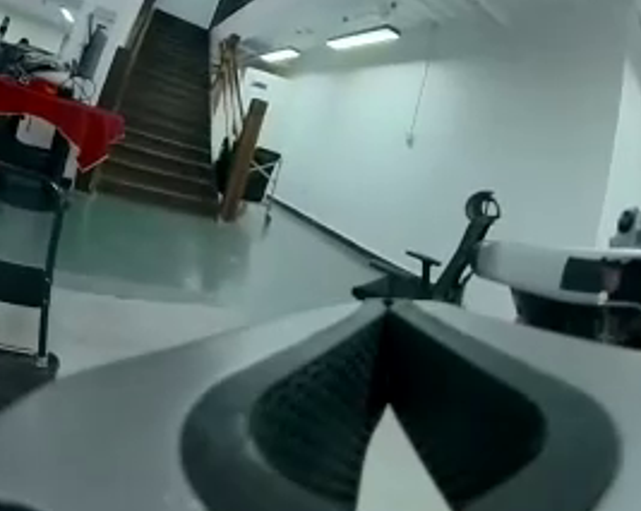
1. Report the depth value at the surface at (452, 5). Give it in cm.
260.9 cm or so.
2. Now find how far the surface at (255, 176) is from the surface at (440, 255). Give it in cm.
Straight line: 214.9 cm.
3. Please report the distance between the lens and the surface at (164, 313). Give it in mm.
1828 mm from the camera.
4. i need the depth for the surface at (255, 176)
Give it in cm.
Close to 395.8 cm.
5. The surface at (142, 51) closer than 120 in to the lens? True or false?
false
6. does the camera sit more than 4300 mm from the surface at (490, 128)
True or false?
false
